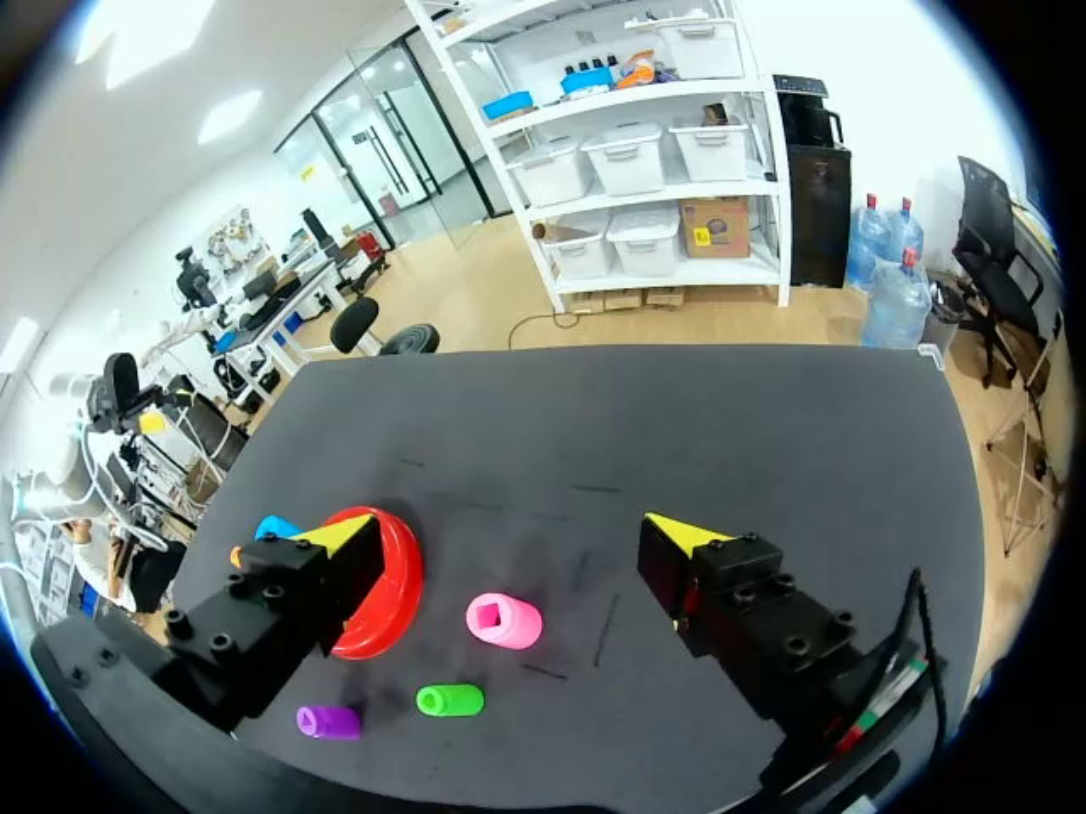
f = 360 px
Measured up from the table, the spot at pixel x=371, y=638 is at 21 mm.
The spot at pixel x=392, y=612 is 20 mm above the table.
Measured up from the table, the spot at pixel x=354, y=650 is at 19 mm.
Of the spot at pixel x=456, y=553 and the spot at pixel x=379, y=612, the spot at pixel x=456, y=553 is lower.
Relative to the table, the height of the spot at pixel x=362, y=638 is 21 mm.
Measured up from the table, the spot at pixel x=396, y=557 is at 20 mm.
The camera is 276 mm above the table.
